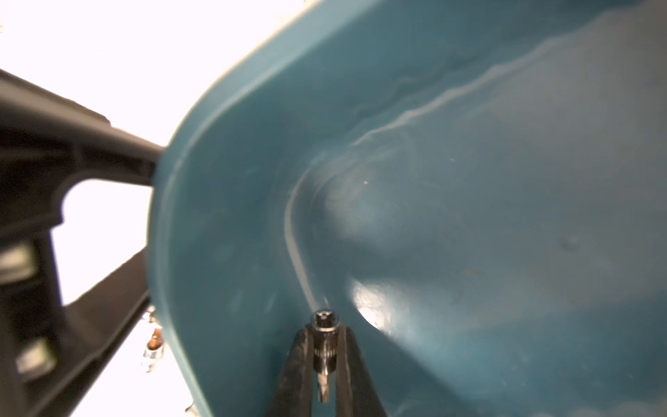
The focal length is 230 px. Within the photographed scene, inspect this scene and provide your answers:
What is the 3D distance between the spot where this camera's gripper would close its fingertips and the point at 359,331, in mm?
32

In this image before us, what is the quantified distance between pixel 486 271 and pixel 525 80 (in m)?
0.070

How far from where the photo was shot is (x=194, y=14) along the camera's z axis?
11.5 cm

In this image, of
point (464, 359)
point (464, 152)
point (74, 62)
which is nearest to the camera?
point (464, 152)

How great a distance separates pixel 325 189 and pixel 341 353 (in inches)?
2.48

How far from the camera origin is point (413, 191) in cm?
10.1

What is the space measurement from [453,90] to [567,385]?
127mm

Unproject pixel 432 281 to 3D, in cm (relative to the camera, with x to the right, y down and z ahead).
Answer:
(5.0, 3.2, 10.8)

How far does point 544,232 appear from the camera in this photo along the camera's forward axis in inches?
3.63

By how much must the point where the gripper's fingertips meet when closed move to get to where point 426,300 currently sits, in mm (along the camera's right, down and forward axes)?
(47, -10, 16)

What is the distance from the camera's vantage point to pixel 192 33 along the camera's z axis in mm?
117

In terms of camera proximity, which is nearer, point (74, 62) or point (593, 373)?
point (593, 373)

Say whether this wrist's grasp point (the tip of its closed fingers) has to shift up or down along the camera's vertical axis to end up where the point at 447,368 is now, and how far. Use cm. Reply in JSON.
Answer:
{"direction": "down", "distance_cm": 2.3}

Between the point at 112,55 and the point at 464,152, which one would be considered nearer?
the point at 464,152

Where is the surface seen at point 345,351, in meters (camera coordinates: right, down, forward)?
(0.007, 0.045, 0.079)

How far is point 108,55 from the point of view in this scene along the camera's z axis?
0.131m

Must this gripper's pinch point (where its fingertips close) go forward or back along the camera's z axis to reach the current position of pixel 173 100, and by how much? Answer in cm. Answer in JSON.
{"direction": "forward", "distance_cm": 3.1}

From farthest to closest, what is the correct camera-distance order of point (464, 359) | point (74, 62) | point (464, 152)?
point (74, 62) → point (464, 359) → point (464, 152)

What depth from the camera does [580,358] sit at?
3.88 inches

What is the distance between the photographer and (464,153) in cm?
9.2

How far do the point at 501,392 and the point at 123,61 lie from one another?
9.90 inches

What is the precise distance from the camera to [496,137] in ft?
0.285

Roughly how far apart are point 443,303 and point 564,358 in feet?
0.170

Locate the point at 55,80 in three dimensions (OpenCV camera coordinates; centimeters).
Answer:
(-16.8, -7.4, 14.4)

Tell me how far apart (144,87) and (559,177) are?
19.9cm

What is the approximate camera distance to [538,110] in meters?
0.081

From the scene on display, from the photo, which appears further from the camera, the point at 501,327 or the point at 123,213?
the point at 123,213
